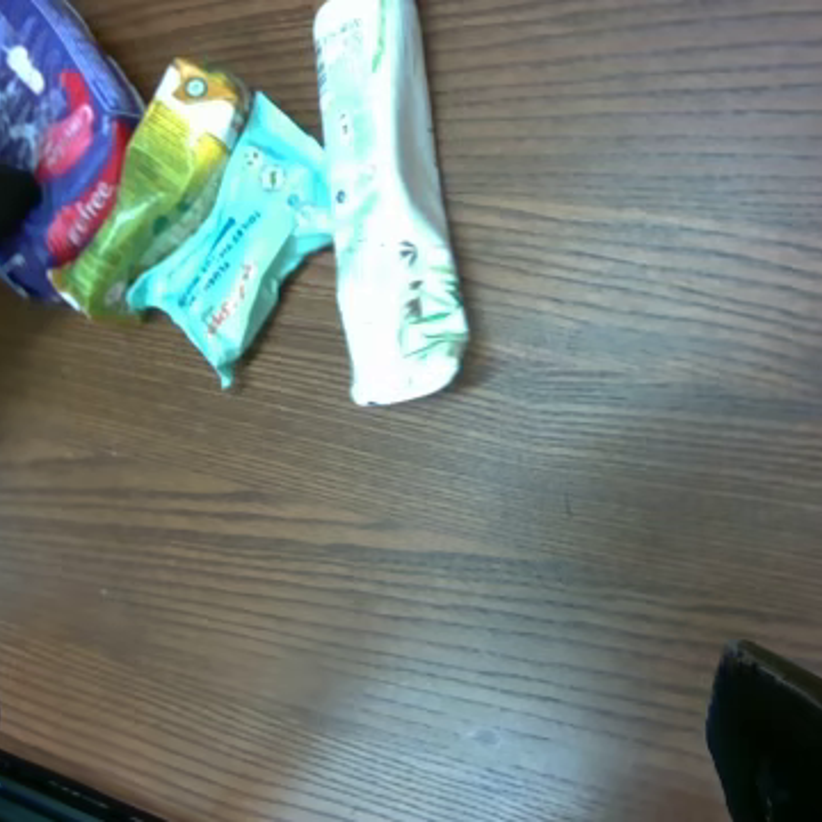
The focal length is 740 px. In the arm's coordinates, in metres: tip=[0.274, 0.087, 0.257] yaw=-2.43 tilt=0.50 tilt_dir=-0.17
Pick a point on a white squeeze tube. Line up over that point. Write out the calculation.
White squeeze tube: at (403, 309)
Spot straight below the gripper: (539, 456)
Offset right in the picture ≈ -0.054 m
Offset up in the picture ≈ 0.065 m
Picture right, in the arm's axes = (cos(yaw), sin(yaw)) = (cos(-2.43), sin(-2.43)) = (-0.757, -0.653)
Picture up, in the arm's axes = (-sin(yaw), cos(yaw)) = (0.653, -0.757)
Move = offset right × picture right + offset up × picture up = -0.054 × (-0.757, -0.653) + 0.065 × (0.653, -0.757) = (0.083, -0.014) m
Target = tip + move = (0.274, 0.087) + (0.083, -0.014) = (0.357, 0.073) m
Length of the move = √(0.083² + (-0.014)²) = 0.084 m
Lined up to begin with (within 0.02 m)? 0.084 ≥ 0.02, so no
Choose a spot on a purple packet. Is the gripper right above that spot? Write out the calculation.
Purple packet: at (26, 94)
Spot straight below the gripper: (539, 456)
Offset right in the picture ≈ -0.250 m
Offset up in the picture ≈ 0.179 m
Picture right, in the arm's axes = (cos(yaw), sin(yaw)) = (cos(-2.43), sin(-2.43)) = (-0.757, -0.653)
Picture up, in the arm's axes = (-sin(yaw), cos(yaw)) = (0.653, -0.757)
Move = offset right × picture right + offset up × picture up = -0.250 × (-0.757, -0.653) + 0.179 × (0.653, -0.757) = (0.306, 0.028) m
Target = tip + move = (0.274, 0.087) + (0.306, 0.028) = (0.580, 0.115) m
Length of the move = √(0.306² + 0.028²) = 0.307 m
Lined up (within 0.02 m)? 0.307 ≥ 0.02, so no
